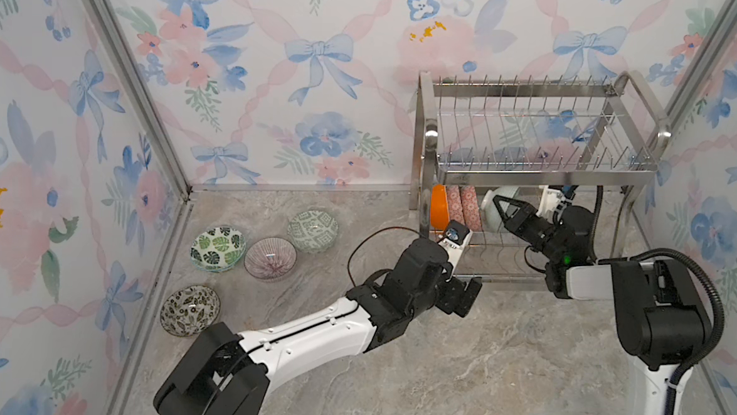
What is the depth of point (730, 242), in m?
0.919
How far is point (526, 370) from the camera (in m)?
0.920
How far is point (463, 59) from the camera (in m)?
1.006
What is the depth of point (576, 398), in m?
0.887
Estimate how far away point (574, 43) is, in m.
0.972
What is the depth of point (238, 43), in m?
0.969
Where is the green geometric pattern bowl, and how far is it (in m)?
(309, 230), 1.118 m
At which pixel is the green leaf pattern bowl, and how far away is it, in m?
(216, 248), 1.084 m
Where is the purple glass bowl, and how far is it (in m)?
(270, 257), 1.066 m
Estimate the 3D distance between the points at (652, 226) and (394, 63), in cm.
77.3
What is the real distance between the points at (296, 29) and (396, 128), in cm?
31.9
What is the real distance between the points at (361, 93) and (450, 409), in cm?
69.3
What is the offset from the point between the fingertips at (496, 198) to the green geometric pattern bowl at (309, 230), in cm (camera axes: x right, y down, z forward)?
-41.9, 6.9, 11.0
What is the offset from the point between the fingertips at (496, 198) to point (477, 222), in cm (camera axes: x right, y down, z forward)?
-3.4, 5.2, 3.2
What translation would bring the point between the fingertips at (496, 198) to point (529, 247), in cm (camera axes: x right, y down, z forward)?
5.0, 10.5, -6.5
